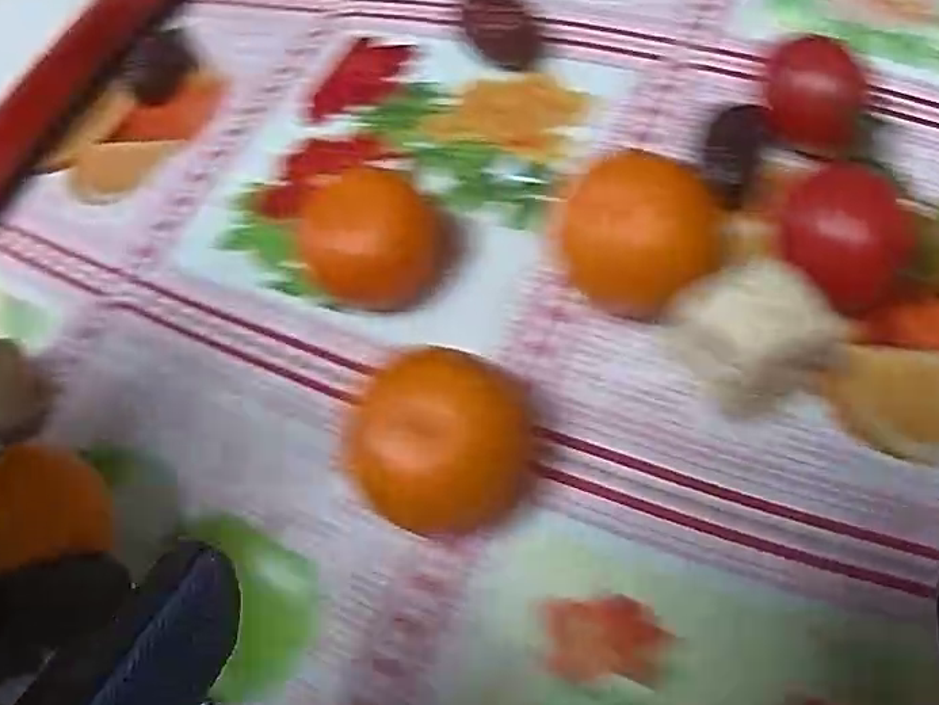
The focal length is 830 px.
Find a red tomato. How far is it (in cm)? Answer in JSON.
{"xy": [848, 236], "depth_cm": 16.3}
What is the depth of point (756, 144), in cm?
19.2
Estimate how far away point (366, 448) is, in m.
0.147
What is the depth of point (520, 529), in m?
0.162
